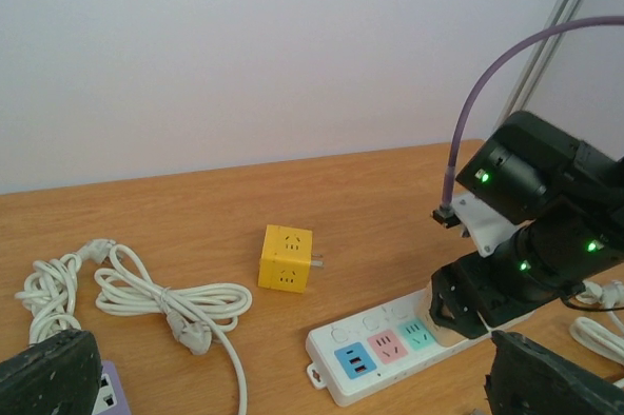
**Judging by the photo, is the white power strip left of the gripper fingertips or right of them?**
right

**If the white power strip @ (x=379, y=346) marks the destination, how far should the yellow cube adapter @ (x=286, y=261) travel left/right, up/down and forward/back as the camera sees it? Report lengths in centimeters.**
10.0 cm right, 8.5 cm down, 4.2 cm back

